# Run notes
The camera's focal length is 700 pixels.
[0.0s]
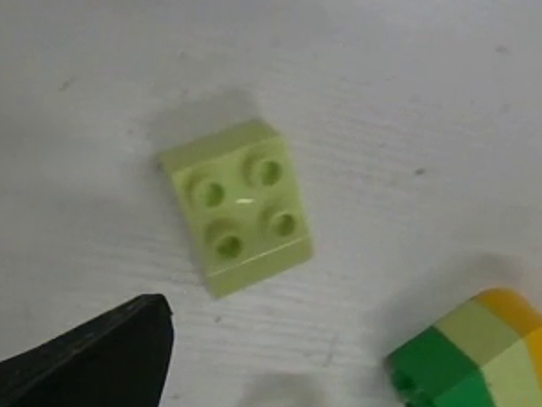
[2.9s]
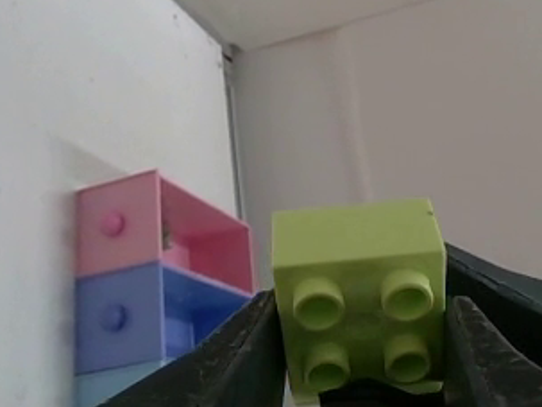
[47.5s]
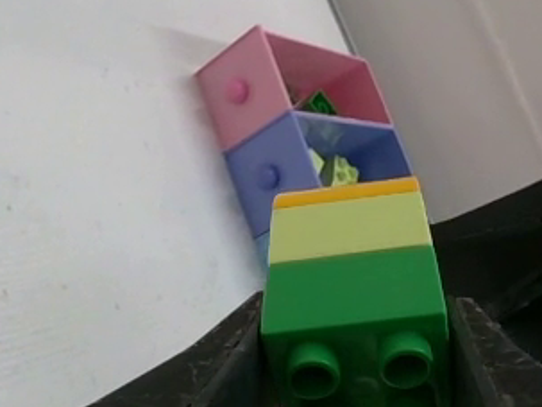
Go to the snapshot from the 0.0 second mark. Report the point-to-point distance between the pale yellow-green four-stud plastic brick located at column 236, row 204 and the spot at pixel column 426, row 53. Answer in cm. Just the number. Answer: 7.9
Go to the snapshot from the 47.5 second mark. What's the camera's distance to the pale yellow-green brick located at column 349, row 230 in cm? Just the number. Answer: 14.0
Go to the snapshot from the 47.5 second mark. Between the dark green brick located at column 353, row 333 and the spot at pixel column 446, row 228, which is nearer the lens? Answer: dark green brick located at column 353, row 333
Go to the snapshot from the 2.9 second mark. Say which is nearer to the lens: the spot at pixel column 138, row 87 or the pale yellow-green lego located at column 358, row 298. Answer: pale yellow-green lego located at column 358, row 298
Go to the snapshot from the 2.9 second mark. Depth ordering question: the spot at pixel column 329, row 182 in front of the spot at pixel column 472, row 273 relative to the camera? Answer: no
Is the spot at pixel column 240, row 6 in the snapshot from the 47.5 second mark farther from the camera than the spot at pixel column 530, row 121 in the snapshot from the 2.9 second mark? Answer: no
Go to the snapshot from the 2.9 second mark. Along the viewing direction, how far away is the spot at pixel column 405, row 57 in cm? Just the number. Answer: 92.2
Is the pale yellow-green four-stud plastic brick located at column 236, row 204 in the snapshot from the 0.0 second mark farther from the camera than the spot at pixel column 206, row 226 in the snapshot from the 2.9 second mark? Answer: no
